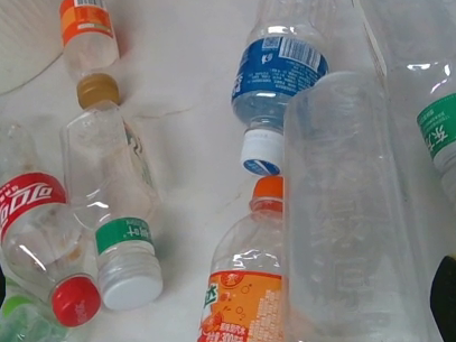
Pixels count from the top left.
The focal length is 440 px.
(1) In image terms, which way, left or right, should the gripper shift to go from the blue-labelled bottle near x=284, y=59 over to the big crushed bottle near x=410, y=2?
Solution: right
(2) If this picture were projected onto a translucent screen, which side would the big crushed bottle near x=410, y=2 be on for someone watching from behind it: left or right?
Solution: left
